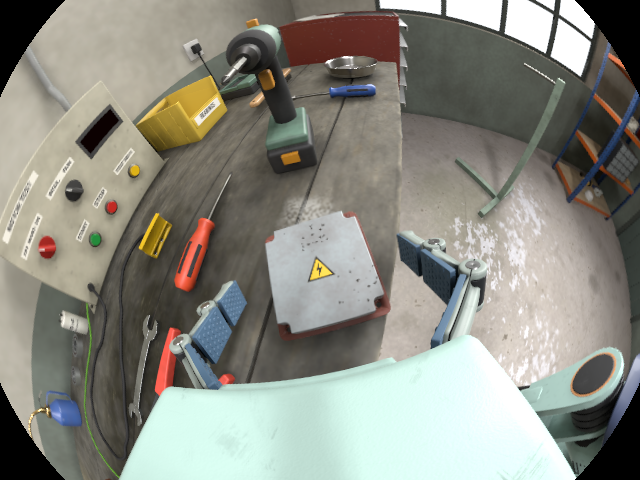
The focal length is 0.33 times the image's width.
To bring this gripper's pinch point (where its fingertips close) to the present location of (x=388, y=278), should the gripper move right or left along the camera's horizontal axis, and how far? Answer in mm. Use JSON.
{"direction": "right", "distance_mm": 73}

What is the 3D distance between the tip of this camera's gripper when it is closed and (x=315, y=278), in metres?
0.04

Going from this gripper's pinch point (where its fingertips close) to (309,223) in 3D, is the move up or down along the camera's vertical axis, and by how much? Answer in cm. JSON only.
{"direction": "up", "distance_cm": 4.4}

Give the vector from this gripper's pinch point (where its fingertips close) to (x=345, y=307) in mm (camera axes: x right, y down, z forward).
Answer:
(26, 36, 18)

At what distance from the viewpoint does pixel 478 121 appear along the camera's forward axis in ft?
4.46

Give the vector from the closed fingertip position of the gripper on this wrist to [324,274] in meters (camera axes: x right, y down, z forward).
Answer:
(0.007, 0.008, 0.036)

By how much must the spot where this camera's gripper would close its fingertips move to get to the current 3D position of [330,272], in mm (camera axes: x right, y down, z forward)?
(13, 6, 36)

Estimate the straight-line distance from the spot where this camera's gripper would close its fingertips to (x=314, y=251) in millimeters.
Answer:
52

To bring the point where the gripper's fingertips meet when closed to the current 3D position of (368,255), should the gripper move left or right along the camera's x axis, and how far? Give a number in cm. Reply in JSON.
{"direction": "right", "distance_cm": 5.0}

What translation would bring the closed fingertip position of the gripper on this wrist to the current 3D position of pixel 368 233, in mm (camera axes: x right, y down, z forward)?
(58, -33, 68)

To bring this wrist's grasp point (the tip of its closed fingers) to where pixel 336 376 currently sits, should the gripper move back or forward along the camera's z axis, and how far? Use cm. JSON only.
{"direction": "back", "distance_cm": 12.2}

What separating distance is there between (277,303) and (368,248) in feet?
0.37

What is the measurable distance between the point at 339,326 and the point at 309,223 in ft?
0.38

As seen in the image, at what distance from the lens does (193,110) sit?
1.619ft

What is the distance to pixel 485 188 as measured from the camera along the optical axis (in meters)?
1.09

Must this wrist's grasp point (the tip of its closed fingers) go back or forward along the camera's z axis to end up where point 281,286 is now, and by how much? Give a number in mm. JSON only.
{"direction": "forward", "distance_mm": 39}

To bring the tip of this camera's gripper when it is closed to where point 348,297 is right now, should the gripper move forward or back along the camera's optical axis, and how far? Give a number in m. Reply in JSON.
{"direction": "forward", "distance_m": 0.022}

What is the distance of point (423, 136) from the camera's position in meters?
1.42

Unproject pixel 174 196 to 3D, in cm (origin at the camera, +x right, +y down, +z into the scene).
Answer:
(-29.2, -8.7, 34.8)

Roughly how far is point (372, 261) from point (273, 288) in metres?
0.10
